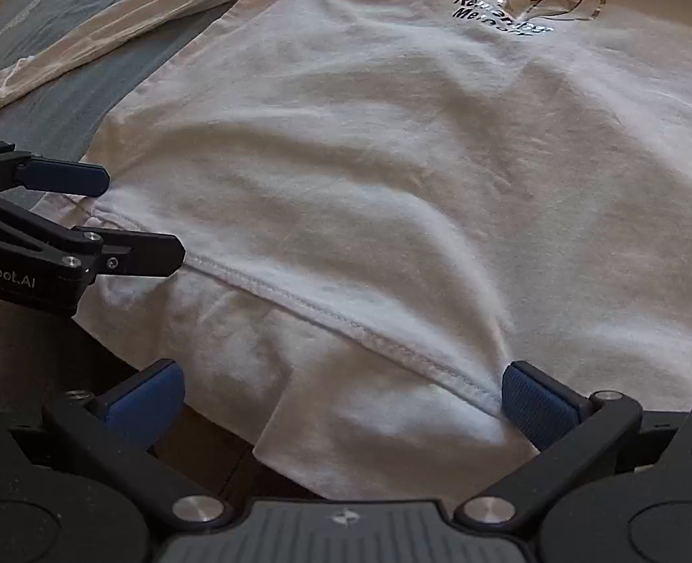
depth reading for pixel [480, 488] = 14 centimeters
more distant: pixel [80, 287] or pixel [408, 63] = pixel [408, 63]
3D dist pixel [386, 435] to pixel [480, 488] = 4 centimeters
